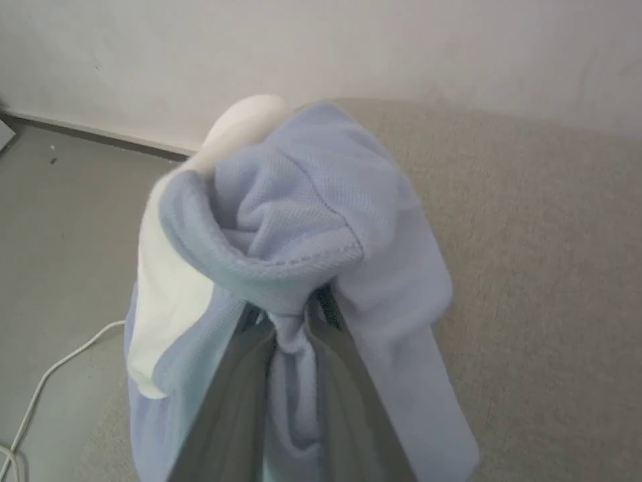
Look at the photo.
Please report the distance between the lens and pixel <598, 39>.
Roughly 0.311 meters
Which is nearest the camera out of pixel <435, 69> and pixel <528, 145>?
Pixel <528, 145>
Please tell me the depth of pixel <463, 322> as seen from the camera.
Roughly 0.249 meters
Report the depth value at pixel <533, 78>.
Roughly 0.365 meters
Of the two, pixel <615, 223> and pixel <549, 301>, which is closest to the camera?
Pixel <549, 301>
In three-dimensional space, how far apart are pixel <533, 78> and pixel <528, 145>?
Roughly 0.136 meters
